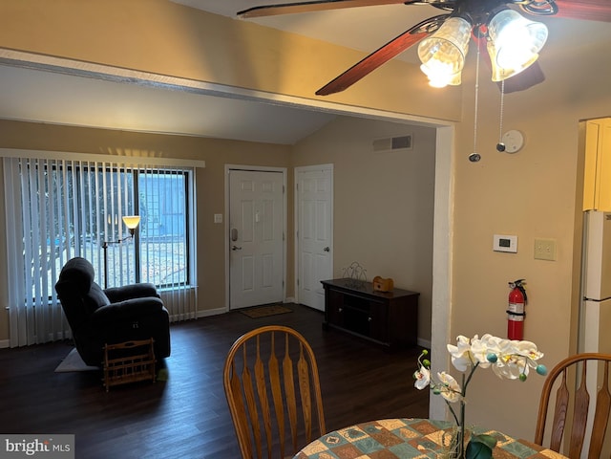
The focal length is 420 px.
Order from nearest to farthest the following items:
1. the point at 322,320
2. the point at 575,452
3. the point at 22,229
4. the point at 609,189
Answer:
1. the point at 575,452
2. the point at 609,189
3. the point at 22,229
4. the point at 322,320

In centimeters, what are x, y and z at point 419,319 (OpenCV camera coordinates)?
(121, 95, 449)

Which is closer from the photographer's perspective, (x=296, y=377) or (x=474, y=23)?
(x=474, y=23)

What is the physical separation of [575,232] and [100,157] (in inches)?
174

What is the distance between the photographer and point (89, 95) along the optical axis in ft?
13.1

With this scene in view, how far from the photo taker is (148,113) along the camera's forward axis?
455 centimetres

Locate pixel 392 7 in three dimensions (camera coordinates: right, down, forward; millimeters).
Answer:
(359, -911, 1744)

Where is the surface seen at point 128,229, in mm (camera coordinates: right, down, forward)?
(-1954, -5, 4688)

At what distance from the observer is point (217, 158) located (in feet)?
18.1

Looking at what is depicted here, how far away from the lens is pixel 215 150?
550 cm

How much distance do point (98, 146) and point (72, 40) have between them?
3.58 m

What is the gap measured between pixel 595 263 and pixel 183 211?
4383 mm

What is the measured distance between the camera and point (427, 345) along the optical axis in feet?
14.5

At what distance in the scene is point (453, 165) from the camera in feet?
8.75

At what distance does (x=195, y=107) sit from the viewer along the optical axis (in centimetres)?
460

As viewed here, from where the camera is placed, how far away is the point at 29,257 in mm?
4348

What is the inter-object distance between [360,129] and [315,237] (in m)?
1.61

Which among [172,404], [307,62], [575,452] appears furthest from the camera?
[172,404]

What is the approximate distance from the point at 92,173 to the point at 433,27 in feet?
14.3

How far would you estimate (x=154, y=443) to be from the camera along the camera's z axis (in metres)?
2.63

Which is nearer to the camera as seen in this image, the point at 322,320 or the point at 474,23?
the point at 474,23

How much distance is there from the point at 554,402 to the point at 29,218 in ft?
15.5
